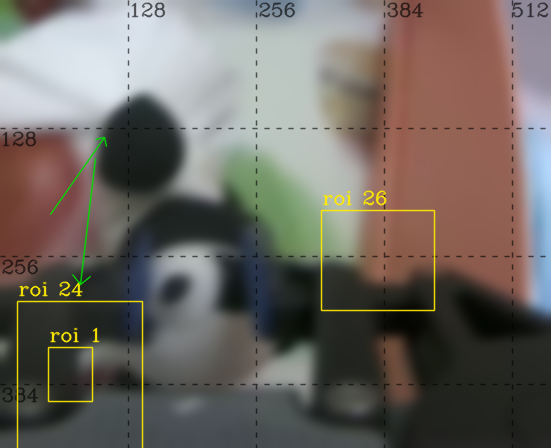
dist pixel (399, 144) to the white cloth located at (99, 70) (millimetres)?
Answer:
156 millimeters.
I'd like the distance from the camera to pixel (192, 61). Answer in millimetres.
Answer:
264 millimeters.
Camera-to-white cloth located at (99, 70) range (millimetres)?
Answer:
255 millimeters.
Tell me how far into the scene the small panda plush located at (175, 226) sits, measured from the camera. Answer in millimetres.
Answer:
142 millimeters.
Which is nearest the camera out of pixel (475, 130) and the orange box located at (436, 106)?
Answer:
Pixel (475, 130).
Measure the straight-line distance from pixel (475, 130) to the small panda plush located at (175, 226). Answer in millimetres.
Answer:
125 millimeters.
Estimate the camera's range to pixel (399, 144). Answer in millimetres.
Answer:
278 millimeters.
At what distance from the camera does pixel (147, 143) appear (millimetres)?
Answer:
152 millimeters.
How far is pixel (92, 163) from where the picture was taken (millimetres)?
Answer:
251 millimeters.
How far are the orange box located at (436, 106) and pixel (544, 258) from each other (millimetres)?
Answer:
87 millimeters.
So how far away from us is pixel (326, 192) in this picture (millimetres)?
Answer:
292 millimeters.
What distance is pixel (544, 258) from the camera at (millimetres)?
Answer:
220 millimeters.
